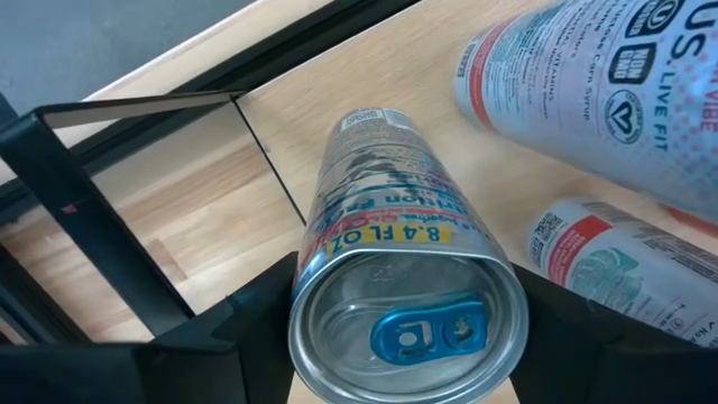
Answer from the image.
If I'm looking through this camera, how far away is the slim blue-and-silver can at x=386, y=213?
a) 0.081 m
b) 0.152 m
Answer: a
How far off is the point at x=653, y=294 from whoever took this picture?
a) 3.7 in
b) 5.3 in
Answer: b
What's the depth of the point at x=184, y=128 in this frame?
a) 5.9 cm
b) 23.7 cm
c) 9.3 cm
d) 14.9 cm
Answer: b
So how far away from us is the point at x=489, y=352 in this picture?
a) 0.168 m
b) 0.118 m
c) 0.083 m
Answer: c
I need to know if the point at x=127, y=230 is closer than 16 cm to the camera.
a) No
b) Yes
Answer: b
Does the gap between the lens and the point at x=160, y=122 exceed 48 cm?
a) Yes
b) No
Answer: b
